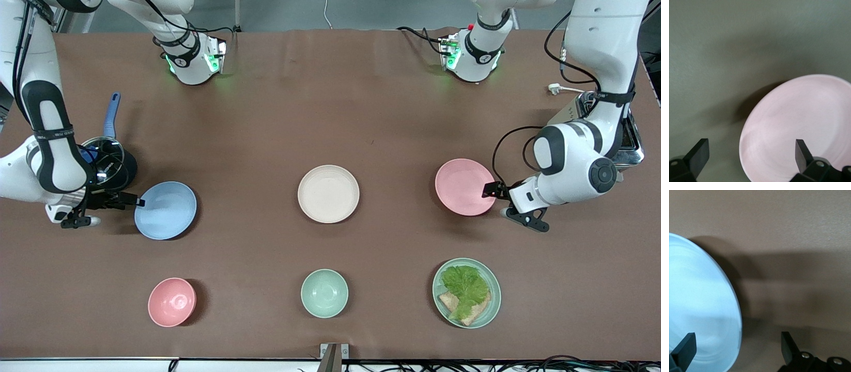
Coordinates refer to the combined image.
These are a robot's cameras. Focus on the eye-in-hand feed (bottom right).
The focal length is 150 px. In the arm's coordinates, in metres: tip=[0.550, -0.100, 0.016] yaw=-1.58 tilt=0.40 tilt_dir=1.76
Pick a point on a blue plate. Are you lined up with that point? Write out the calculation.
Blue plate: at (679, 300)
Spot straight below the gripper: (738, 334)
Offset right in the image ≈ -0.104 m
Offset up in the image ≈ 0.023 m
Image right, in the arm's axes = (cos(yaw), sin(yaw)) = (cos(-1.58), sin(-1.58)) = (-0.009, -1.000)
Image up, in the arm's axes = (-sin(yaw), cos(yaw)) = (1.000, -0.009)
Move = offset right × image right + offset up × image up = -0.104 × (-0.009, -1.000) + 0.023 × (1.000, -0.009) = (0.024, 0.104) m
Target = tip + move = (0.550, -0.100) + (0.024, 0.104) = (0.574, 0.004) m
Distance to move = √(0.024² + 0.104²) = 0.107 m
Lined up (within 0.02 m)? 0.107 ≥ 0.02, so no
